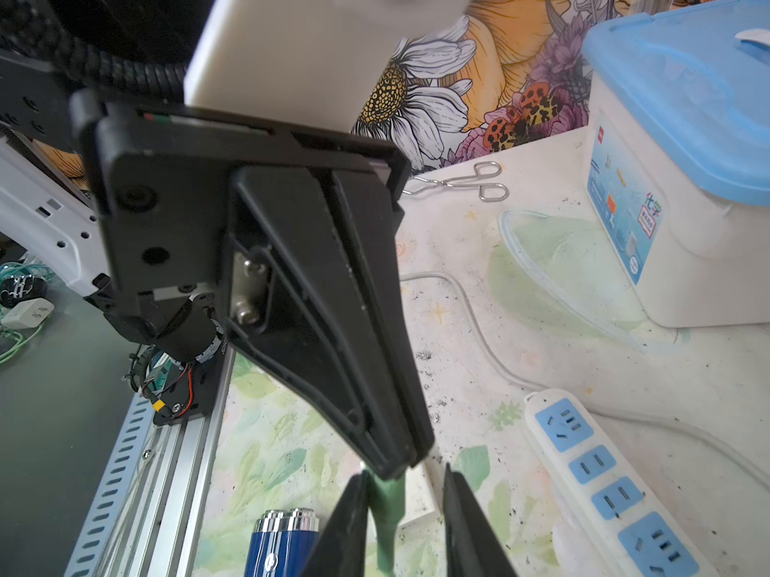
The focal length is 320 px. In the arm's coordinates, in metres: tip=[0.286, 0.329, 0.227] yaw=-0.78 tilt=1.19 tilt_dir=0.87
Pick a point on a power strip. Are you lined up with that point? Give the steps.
Power strip: pixel (644, 545)
Going straight down, the gripper lands at: (408, 486)
Error right in the image: about 0.128 m
Error up in the image: about 0.006 m, ignoring height (the point only appears below the landing spot because of the viewpoint)
Image right, in the arm's axes = (cos(yaw), sin(yaw)) = (cos(-0.78), sin(-0.78)) = (0.711, -0.703)
Image up, in the arm's axes = (-sin(yaw), cos(yaw)) = (0.703, 0.711)
Move = error right * image right + error up * image up = 0.128 * (0.711, -0.703) + 0.006 * (0.703, 0.711) = (0.095, -0.086) m
New position = tip + move = (0.286, 0.329) + (0.095, -0.086) = (0.381, 0.243) m
Distance to move = sqrt(0.095^2 + (-0.086)^2) = 0.128 m
Lined up (within 0.02 m)? 0.128 >= 0.02, so no
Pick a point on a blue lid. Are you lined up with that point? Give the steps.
Blue lid: pixel (766, 131)
Going straight down, the gripper lands at: (408, 486)
Error right in the image: about 0.243 m
Error up in the image: about 0.208 m
Image right, in the arm's axes = (cos(yaw), sin(yaw)) = (cos(-0.78), sin(-0.78)) = (0.711, -0.703)
Image up, in the arm's axes = (-sin(yaw), cos(yaw)) = (0.703, 0.711)
Move = error right * image right + error up * image up = 0.243 * (0.711, -0.703) + 0.208 * (0.703, 0.711) = (0.319, -0.023) m
New position = tip + move = (0.286, 0.329) + (0.319, -0.023) = (0.605, 0.306) m
Distance to move = sqrt(0.319^2 + (-0.023)^2) = 0.320 m
Lined up (within 0.02 m)? 0.320 >= 0.02, so no
